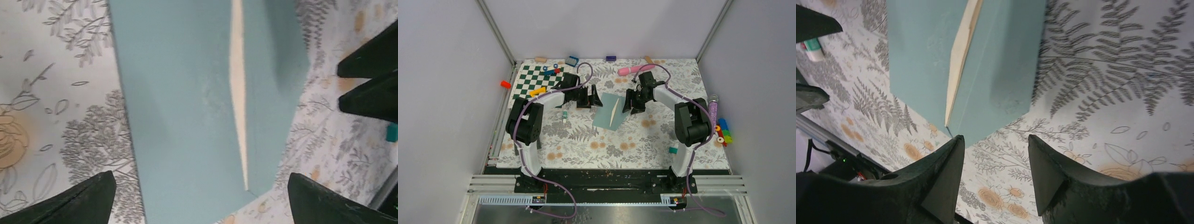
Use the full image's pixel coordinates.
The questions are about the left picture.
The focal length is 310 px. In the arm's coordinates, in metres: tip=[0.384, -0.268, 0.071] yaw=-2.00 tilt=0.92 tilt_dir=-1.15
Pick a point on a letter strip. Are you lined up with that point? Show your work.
Letter strip: pixel (238, 87)
Going straight down, the gripper lands at: (137, 154)
Offset right in the image ≈ 0.085 m
Offset up in the image ≈ 0.038 m
Image right, in the arm's axes = (cos(yaw), sin(yaw)) = (cos(-2.00), sin(-2.00)) = (-0.416, -0.909)
Image up, in the arm's axes = (-sin(yaw), cos(yaw)) = (0.909, -0.416)
Move = offset right × image right + offset up × image up = 0.085 × (-0.416, -0.909) + 0.038 × (0.909, -0.416) = (-0.001, -0.093) m
Target = tip + move = (0.384, -0.268) + (-0.001, -0.093) = (0.383, -0.361) m
Distance to move = √((-0.001)² + (-0.093)²) = 0.093 m
Lined up (within 0.02 m)? 0.093 ≥ 0.02, so no
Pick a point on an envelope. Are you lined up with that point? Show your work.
Envelope: pixel (184, 94)
Going straight down, the gripper lands at: (137, 154)
Offset right in the image ≈ 0.035 m
Offset up in the image ≈ 0.035 m
Image right, in the arm's axes = (cos(yaw), sin(yaw)) = (cos(-2.00), sin(-2.00)) = (-0.416, -0.909)
Image up, in the arm's axes = (-sin(yaw), cos(yaw)) = (0.909, -0.416)
Move = offset right × image right + offset up × image up = 0.035 × (-0.416, -0.909) + 0.035 × (0.909, -0.416) = (0.017, -0.046) m
Target = tip + move = (0.384, -0.268) + (0.017, -0.046) = (0.401, -0.314) m
Distance to move = √(0.017² + (-0.046)²) = 0.049 m
Lined up (within 0.02 m)? 0.049 ≥ 0.02, so no
